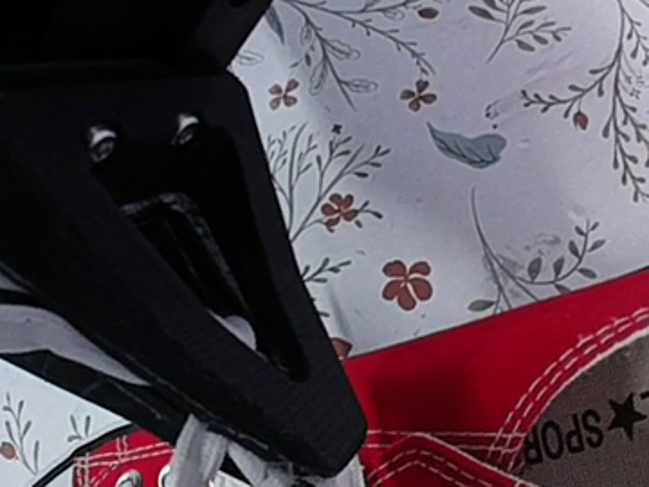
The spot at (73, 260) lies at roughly 7.8 cm from the camera.
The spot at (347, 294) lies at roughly 19.3 cm from the camera.
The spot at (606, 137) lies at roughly 17.9 cm from the camera.
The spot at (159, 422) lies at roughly 9.1 cm from the camera.
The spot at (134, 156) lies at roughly 9.6 cm from the camera.
